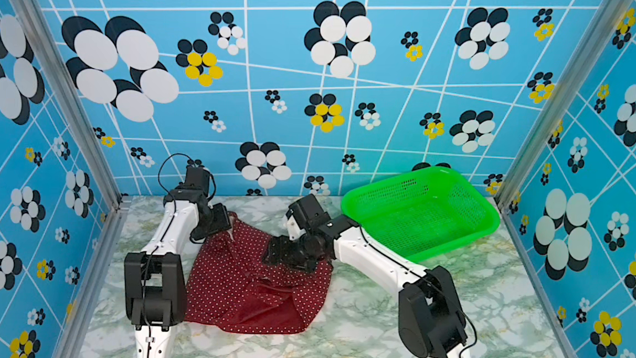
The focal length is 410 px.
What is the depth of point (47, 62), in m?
0.904
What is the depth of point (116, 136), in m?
1.100
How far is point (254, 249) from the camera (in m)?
1.084
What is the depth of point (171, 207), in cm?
81.8
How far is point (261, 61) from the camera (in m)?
0.949
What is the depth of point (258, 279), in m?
1.012
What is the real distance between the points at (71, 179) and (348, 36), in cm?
76.9
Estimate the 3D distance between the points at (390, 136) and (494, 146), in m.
0.290
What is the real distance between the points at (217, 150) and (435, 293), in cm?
71.5
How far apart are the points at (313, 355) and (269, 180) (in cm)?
54.2
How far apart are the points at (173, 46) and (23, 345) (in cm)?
72.3
